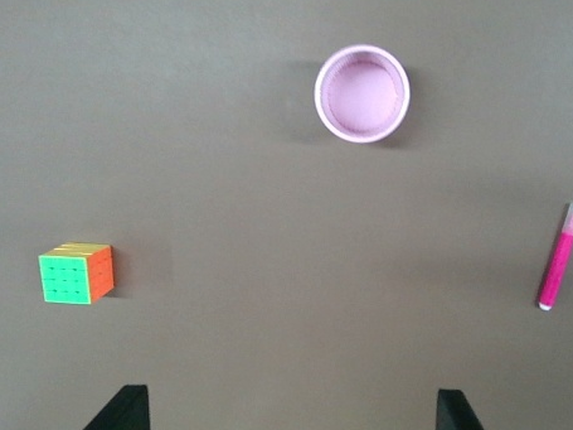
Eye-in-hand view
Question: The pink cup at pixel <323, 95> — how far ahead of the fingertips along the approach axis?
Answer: 0.342m.

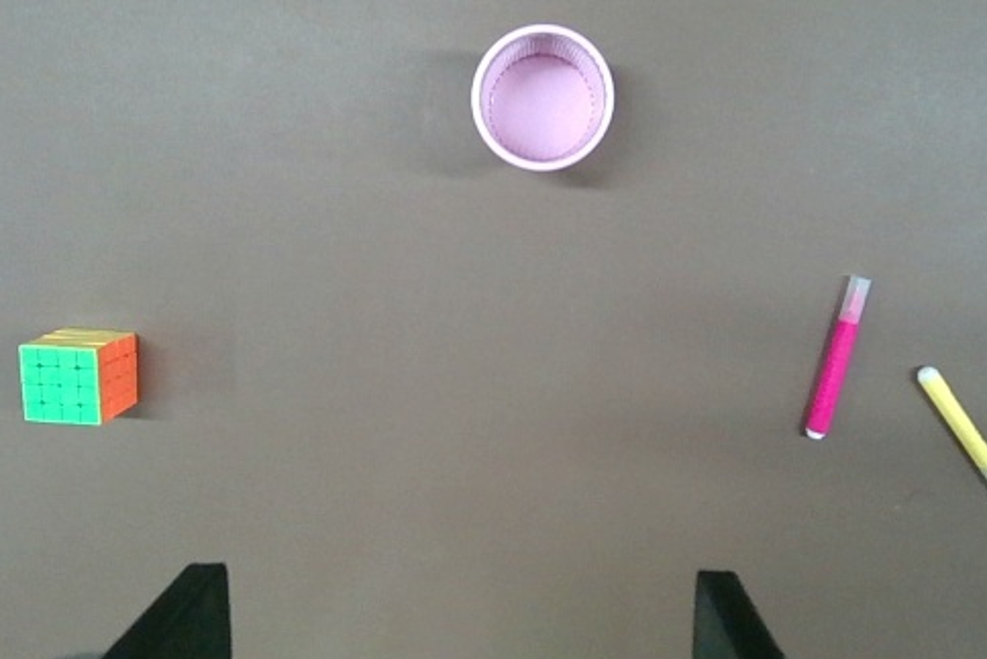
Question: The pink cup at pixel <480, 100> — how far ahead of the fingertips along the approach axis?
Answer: 0.356m.

